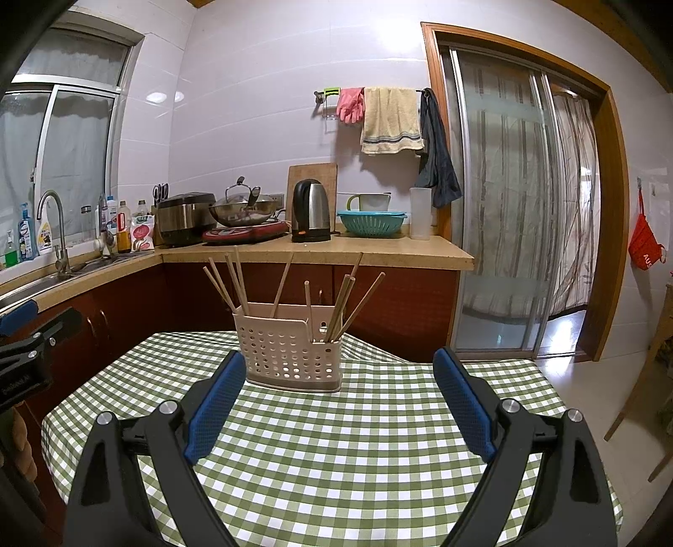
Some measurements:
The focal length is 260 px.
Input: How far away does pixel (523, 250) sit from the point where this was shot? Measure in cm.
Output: About 132.5 cm.
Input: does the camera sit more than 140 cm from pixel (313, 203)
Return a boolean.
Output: False
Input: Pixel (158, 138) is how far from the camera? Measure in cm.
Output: It's roughly 120.6 cm from the lens.
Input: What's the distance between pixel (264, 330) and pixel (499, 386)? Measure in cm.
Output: Estimated: 45.1 cm.
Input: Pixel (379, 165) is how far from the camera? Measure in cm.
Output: Close to 115.4 cm.
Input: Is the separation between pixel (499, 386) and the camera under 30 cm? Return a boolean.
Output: False
